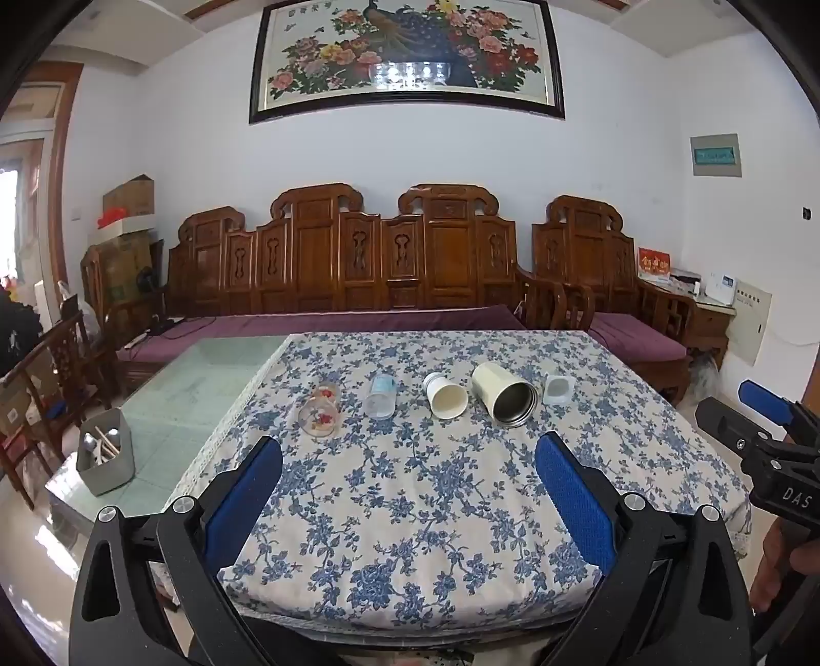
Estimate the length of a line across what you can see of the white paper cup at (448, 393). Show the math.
Actual size ≈ 6.9 cm
Opposite edges: (428, 400), (464, 388)
Size in the image = √((464 - 428)² + (400 - 388)²) = 38 px
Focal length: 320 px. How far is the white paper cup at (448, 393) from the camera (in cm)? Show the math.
Depth = focal length · actual size / size in the image = 320 · 6.9 / 38 = 58.1 cm
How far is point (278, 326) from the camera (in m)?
1.402
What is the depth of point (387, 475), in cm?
44.0
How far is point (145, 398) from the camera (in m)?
0.594
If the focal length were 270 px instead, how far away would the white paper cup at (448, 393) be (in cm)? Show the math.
Depth = focal length · actual size / size in the image = 270 · 6.9 / 38 = 49.0 cm
